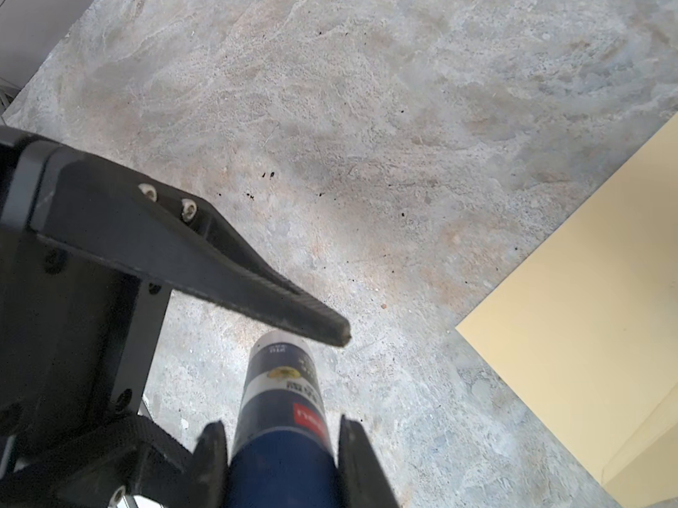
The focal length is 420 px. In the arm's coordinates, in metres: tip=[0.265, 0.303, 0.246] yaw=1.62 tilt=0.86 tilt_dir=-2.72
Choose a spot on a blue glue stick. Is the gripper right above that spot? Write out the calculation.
Blue glue stick: pixel (283, 389)
Where the gripper would land: (281, 449)
Gap right in the picture ≈ -0.002 m
Gap up in the picture ≈ 0.011 m
Picture right, in the arm's axes = (cos(yaw), sin(yaw)) = (cos(1.62), sin(1.62)) = (-0.049, 0.999)
Picture up, in the arm's axes = (-sin(yaw), cos(yaw)) = (-0.999, -0.049)
Move = gap right × picture right + gap up × picture up = -0.002 × (-0.049, 0.999) + 0.011 × (-0.999, -0.049) = (-0.011, -0.003) m
Goal = tip + move = (0.265, 0.303) + (-0.011, -0.003) = (0.254, 0.300) m
Distance to move = √((-0.011)² + (-0.003)²) = 0.011 m
Lined up (within 0.02 m)? 0.011 < 0.02, so yes
